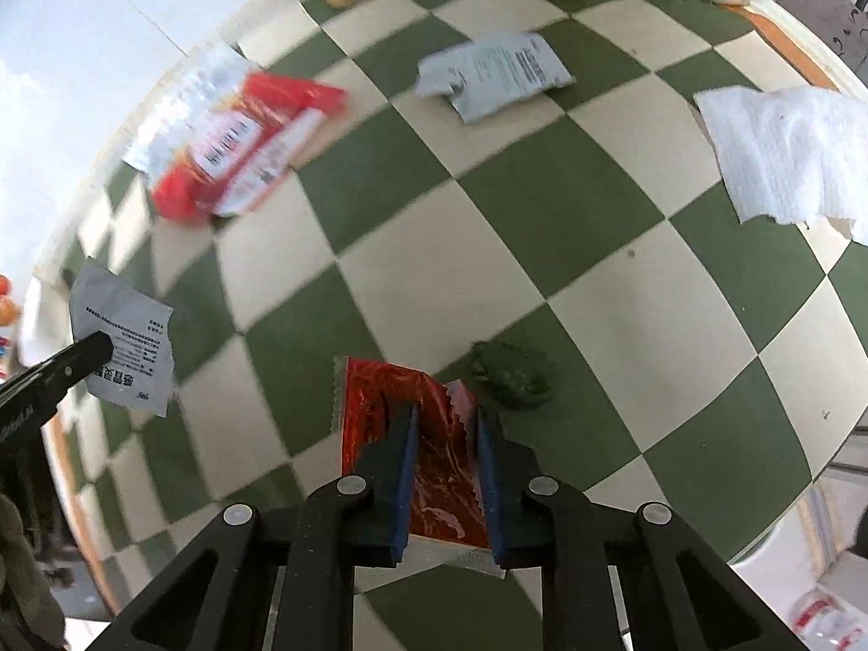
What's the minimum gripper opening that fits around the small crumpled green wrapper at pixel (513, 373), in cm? 2.8
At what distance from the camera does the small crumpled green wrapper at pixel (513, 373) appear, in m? 0.165
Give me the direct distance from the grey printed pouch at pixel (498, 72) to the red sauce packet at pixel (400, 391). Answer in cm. 20.4
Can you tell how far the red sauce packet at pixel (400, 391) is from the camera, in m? 0.114
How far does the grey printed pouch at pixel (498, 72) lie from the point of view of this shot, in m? 0.200
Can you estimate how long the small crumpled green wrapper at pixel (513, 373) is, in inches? 1.6
